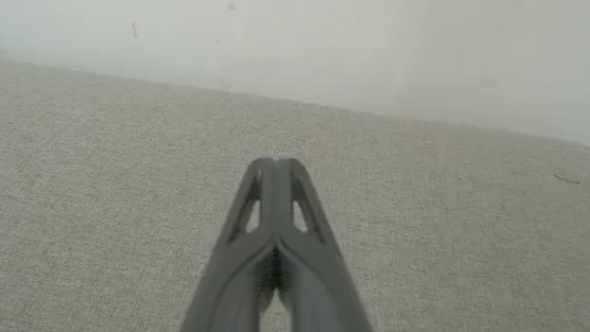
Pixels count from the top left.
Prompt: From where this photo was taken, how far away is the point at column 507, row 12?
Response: 485 mm.

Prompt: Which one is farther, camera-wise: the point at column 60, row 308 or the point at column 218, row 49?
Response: The point at column 218, row 49.

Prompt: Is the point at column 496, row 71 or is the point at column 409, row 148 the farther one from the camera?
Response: The point at column 496, row 71.

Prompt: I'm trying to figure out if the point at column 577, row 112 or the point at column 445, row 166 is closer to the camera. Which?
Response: The point at column 445, row 166.

